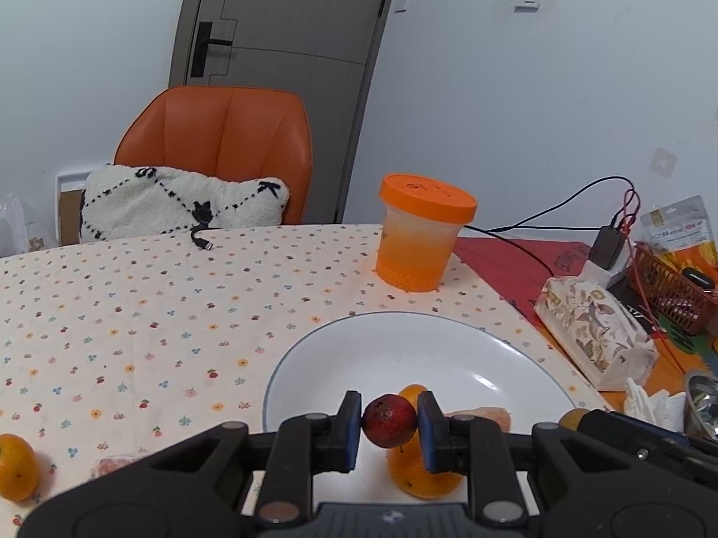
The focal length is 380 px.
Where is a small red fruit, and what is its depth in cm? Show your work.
Location: (390, 419)
Opposite edges: (377, 398), (401, 445)
Size in the image = √((401 − 377)² + (445 − 398)²) = 53 px
Real size ≈ 2.0 cm
Distance = focal length × real size ÷ size in the image = 380 × 2.0 ÷ 53 = 14.3 cm
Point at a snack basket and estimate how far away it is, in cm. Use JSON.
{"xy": [684, 303], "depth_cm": 52.4}
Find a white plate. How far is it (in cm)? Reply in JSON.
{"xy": [373, 355], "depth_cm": 27.5}
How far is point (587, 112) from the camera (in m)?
0.744
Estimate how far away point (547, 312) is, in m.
0.409
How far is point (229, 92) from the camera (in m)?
0.741
